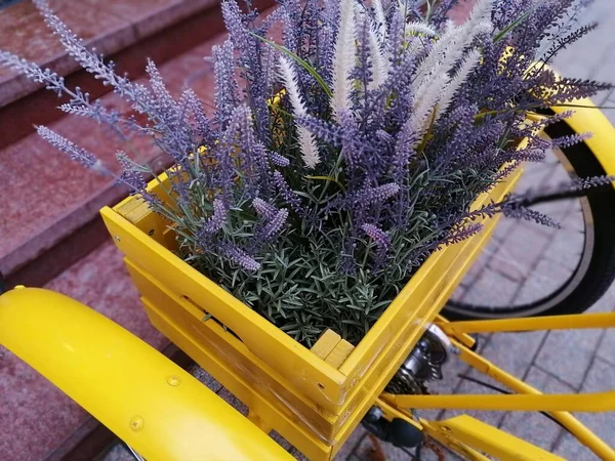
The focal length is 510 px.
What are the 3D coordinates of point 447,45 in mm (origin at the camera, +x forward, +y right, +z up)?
(648, 179, 236)

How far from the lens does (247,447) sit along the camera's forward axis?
0.68 m

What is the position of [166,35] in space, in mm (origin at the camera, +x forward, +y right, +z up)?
(1795, -498, 690)

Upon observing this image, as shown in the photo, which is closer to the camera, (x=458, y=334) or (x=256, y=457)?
(x=256, y=457)

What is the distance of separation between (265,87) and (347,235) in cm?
25

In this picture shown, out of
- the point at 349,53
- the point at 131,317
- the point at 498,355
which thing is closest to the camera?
the point at 349,53

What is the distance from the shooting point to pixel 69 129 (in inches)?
63.6

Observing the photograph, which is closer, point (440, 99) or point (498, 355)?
point (440, 99)

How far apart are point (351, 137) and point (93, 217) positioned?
3.58 feet

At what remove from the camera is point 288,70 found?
2.04ft

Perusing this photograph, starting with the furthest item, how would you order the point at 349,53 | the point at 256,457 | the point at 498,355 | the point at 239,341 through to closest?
the point at 498,355, the point at 239,341, the point at 256,457, the point at 349,53

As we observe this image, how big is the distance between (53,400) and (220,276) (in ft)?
2.48

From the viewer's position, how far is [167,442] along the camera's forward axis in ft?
2.19

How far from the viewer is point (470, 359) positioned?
126 centimetres

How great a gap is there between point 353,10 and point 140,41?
136cm

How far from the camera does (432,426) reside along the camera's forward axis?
44.9 inches

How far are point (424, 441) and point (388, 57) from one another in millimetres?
997

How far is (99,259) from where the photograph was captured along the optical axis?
150 cm

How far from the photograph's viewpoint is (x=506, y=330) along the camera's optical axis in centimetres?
110

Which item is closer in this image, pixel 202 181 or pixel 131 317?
pixel 202 181

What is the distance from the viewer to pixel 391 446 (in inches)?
57.8

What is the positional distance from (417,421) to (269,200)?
2.23 feet

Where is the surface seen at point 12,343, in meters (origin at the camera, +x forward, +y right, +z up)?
(0.79, -0.46, -0.18)
